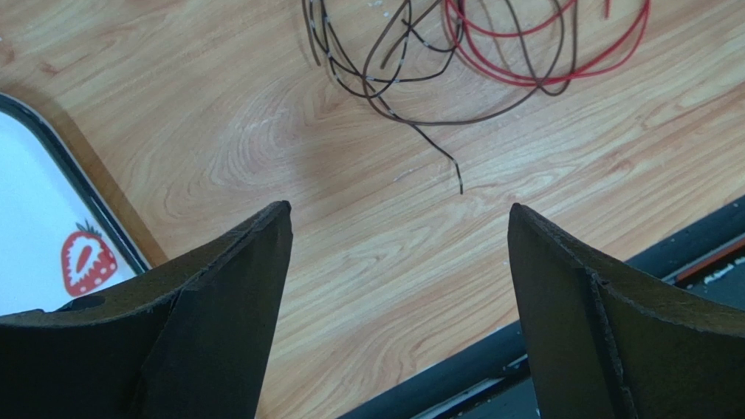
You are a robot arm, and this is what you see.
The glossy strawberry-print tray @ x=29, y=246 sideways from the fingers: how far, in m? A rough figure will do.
0.20 m to the left

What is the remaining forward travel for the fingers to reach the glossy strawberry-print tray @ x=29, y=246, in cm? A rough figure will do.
4 cm

